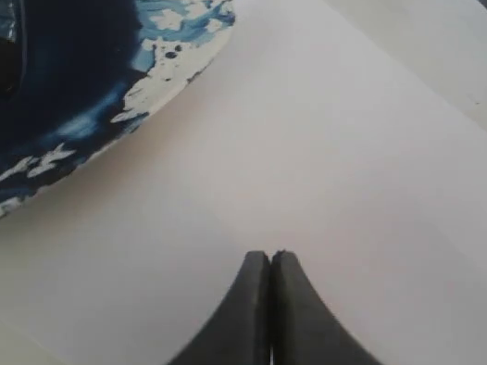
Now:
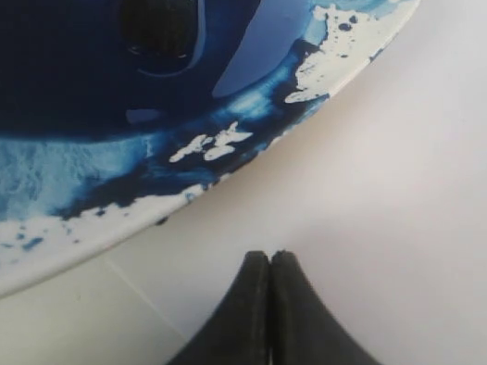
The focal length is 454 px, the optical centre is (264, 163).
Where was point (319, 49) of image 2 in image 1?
[147, 75]
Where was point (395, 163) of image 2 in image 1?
[227, 165]
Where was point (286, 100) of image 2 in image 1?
[112, 120]
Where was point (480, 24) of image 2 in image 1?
[305, 44]
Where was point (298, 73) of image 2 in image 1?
[126, 97]
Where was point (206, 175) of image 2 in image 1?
[25, 189]
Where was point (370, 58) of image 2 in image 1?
[188, 80]
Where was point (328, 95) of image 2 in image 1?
[147, 113]
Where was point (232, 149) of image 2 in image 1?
[54, 166]
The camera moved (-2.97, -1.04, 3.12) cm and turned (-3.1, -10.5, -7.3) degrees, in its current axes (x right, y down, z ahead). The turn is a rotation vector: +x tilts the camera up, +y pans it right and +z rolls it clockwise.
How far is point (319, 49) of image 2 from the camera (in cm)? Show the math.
Same point in image 1: (147, 75)
Lens distortion: small
Corrected for the turn = (147, 75) rotated by (3.1, 10.5, 7.3) degrees = (245, 43)
Disparity in x = 245 - 319 = -74 px
Pixels from centre = 245 - 264 = -19 px
Depth = (focal length * move right - pixels from centre * move ahead) / disparity = (454 * (-2.97) - (-19) * 3.12) / (-74) = (-1348.38 - (-59.28)) / (-74) = -1289.1 / (-74) = 17.4 cm
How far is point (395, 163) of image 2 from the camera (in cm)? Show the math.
Same point in image 1: (227, 165)
Lens distortion: small
Corrected for the turn = (227, 165) rotated by (3.1, 10.5, 7.3) degrees = (312, 141)
Disparity in x = 312 - 395 = -83 px
Pixels from centre = 312 - 264 = 48 px
Depth = (focal length * move right - pixels from centre * move ahead) / disparity = (454 * (-2.97) - 48 * 3.12) / (-83) = (-1348.38 - 149.76) / (-83) = -1498.14 / (-83) = 18.0 cm
